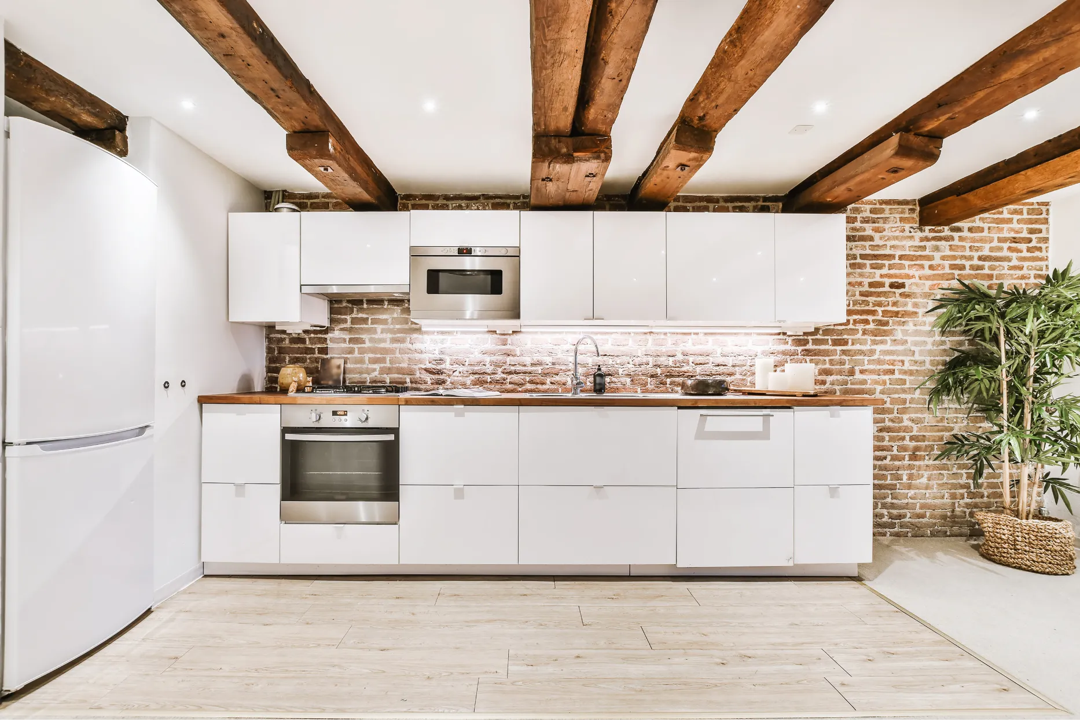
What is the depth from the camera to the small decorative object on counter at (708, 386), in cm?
297.7
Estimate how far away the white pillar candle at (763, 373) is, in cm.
328.1
